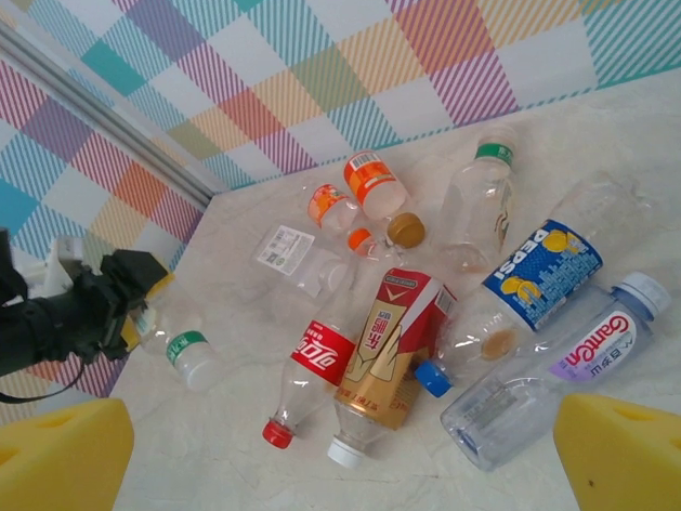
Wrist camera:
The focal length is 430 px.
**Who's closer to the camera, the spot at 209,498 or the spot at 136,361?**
Comparing how far the spot at 209,498 and the spot at 136,361 are from the camera, the nearer is the spot at 209,498.

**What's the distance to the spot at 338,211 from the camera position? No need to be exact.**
The camera sees the spot at 338,211 at a depth of 55cm.

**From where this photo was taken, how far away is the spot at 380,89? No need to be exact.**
From the look of it, the spot at 380,89 is 58cm from the camera.

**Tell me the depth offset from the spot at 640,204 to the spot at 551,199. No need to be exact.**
The spot at 551,199 sits deeper in the scene than the spot at 640,204, by 7cm.

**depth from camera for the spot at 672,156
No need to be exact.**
The spot at 672,156 lies at roughly 38cm from the camera.

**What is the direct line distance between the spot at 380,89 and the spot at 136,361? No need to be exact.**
Between the spot at 380,89 and the spot at 136,361, the distance is 61cm.

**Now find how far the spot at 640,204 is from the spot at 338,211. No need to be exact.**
Taking depth into account, the spot at 338,211 and the spot at 640,204 are 32cm apart.

